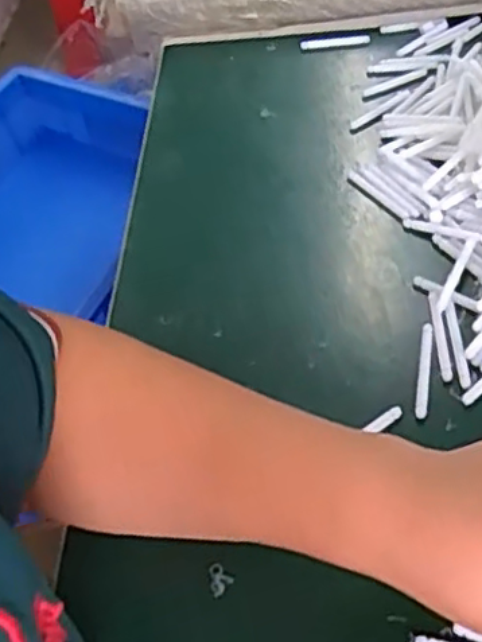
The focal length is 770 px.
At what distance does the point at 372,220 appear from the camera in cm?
51.7

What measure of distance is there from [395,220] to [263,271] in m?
0.096

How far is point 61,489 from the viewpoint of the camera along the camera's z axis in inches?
15.32

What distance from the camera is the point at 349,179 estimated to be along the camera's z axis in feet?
1.743

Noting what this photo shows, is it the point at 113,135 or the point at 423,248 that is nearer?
the point at 423,248

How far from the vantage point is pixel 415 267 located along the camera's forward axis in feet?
1.625

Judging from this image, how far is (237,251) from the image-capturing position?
52.0 centimetres

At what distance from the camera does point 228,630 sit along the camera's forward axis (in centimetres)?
40.4

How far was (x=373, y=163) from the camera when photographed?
0.539m

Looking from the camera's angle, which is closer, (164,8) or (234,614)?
(234,614)

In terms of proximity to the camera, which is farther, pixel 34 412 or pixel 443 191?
pixel 443 191

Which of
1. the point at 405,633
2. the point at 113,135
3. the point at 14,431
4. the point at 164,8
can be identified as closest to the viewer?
the point at 14,431

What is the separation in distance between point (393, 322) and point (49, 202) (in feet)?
2.230

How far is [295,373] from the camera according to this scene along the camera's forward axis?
46.8cm

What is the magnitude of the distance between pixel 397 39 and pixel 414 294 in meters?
0.256

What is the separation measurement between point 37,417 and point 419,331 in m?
0.227

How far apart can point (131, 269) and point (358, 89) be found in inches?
9.07

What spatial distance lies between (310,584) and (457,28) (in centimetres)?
44.7

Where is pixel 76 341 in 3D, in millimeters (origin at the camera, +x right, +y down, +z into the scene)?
(-77, 7, 388)

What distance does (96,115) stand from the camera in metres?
0.976

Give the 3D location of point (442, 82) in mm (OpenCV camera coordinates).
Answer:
(157, -186, 570)

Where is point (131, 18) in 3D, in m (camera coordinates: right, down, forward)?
(-0.093, -0.251, 0.624)

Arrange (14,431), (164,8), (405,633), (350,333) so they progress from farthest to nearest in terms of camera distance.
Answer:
(164,8) > (350,333) > (405,633) > (14,431)
